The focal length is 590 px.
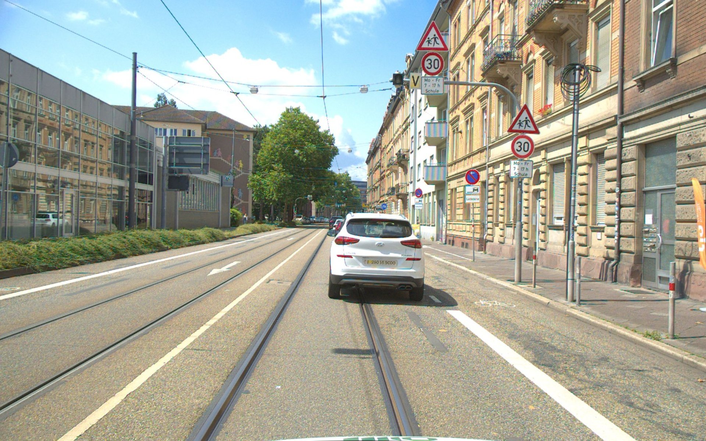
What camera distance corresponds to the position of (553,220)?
20.5 m

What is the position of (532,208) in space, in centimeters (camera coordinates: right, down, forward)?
(655, -31, 2240)

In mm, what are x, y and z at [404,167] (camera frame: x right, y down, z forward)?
(4928, -5116, 64239)

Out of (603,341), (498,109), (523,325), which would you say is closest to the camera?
(603,341)

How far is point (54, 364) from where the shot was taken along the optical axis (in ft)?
19.5

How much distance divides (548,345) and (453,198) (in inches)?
1151

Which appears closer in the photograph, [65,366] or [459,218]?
[65,366]

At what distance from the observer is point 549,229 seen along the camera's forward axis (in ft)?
67.4

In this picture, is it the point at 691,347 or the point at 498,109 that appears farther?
the point at 498,109

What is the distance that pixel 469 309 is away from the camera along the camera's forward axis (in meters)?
10.8

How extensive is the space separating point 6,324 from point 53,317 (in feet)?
2.68

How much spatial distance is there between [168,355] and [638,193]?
12.1 metres

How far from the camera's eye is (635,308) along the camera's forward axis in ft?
35.8

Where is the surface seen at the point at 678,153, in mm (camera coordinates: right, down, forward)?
(6808, -1298, 12625)

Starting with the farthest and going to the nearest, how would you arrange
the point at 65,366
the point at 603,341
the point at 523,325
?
1. the point at 523,325
2. the point at 603,341
3. the point at 65,366

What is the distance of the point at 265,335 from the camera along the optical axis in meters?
7.99

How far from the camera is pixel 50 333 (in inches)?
298

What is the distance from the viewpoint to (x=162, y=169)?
4315 centimetres

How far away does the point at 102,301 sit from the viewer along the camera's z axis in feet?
34.1

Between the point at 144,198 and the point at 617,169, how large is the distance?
33.9 meters

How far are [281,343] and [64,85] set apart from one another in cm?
2479

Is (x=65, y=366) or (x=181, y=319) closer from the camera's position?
(x=65, y=366)

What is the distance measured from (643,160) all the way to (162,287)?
11587mm
